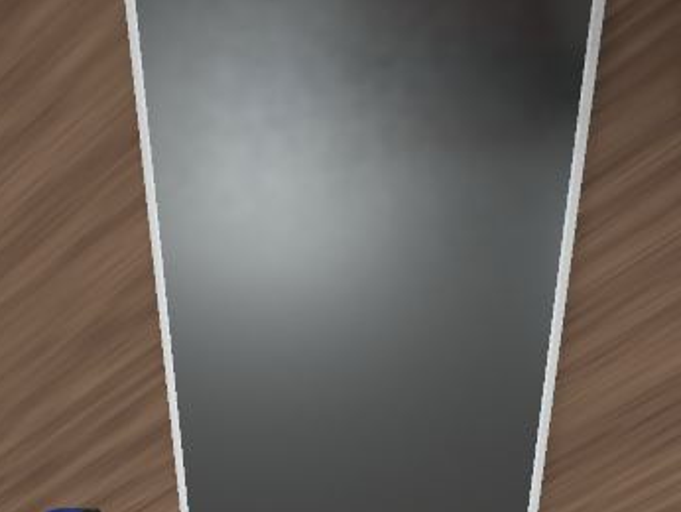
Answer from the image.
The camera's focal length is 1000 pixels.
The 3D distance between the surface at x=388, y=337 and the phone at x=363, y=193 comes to 2.7 cm.
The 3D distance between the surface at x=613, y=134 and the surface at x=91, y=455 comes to 11.8 cm.
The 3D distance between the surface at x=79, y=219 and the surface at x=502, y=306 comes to 7.4 cm.
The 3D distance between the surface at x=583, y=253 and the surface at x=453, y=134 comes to 3.3 cm.
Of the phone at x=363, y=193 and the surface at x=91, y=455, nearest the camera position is the phone at x=363, y=193.
